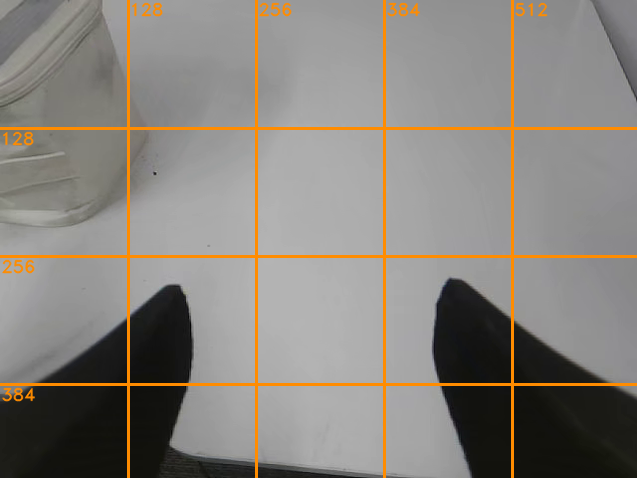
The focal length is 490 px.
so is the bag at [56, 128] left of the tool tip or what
yep
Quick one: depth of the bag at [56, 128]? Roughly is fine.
It's 34 centimeters away.
